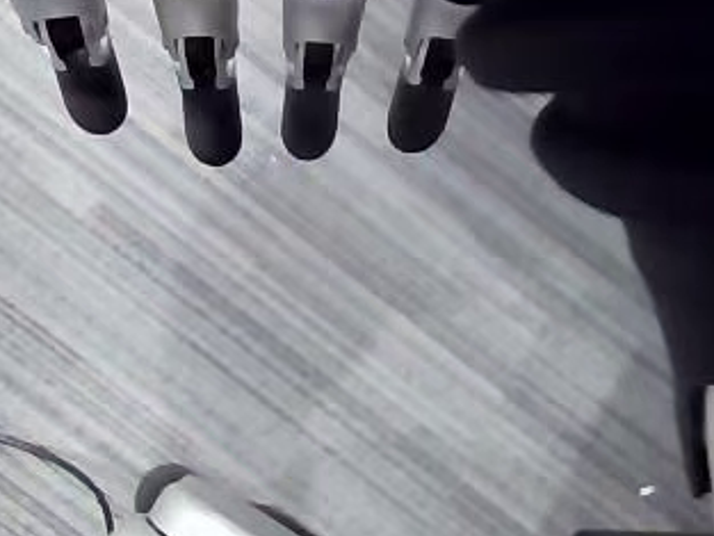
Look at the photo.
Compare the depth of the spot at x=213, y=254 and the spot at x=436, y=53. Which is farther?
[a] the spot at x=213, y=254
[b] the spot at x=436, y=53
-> [a] the spot at x=213, y=254
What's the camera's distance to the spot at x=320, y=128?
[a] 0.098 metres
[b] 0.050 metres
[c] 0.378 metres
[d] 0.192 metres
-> [d] 0.192 metres
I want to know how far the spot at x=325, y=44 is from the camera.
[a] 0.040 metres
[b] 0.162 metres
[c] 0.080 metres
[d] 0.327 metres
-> [b] 0.162 metres
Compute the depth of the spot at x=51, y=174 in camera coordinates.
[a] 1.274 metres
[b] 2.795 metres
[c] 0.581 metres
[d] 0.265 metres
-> [c] 0.581 metres
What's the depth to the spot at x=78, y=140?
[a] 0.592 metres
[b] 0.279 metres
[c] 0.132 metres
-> [a] 0.592 metres
